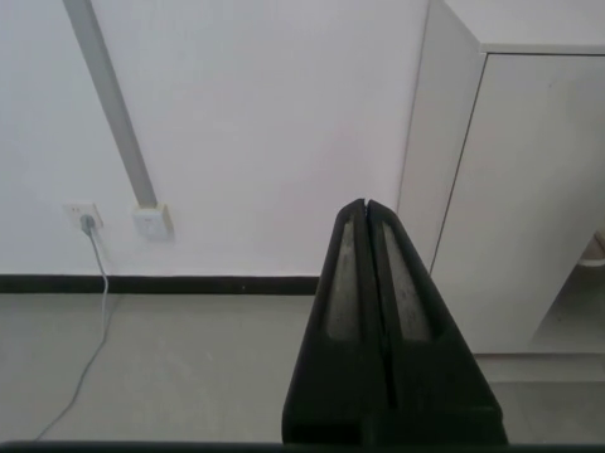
Let me know the depth of the point at <479, 220>. No need to be exact. Don't use digits. Fifty-four centimetres.
What is the distance between the camera and the point at <259, 100>? No need to be exact. Don't use digits. Seventy-two centimetres.
What depth does the camera see the point at <260, 303> at? No need to be exact. Don't use digits. One hundred three centimetres.
Depth to the point at <391, 83>, please. No need to be exact. Don't use digits. Sixty-eight centimetres.
Looking at this photo, what's the depth of the point at <601, 305>? No need to be exact. Don't use digits. Eighty-four centimetres.
